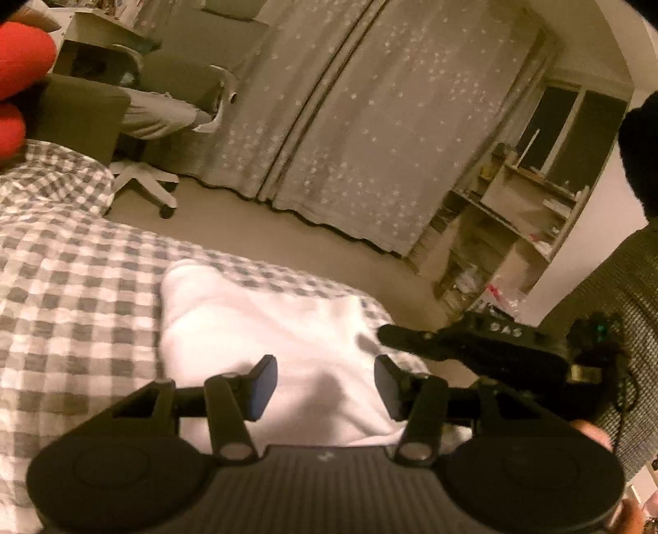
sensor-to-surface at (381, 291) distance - 1.63 meters
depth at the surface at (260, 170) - 1.63 meters
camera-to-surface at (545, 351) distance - 0.15 meters
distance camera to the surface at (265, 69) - 1.30 meters
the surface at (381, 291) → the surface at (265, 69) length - 1.37 meters
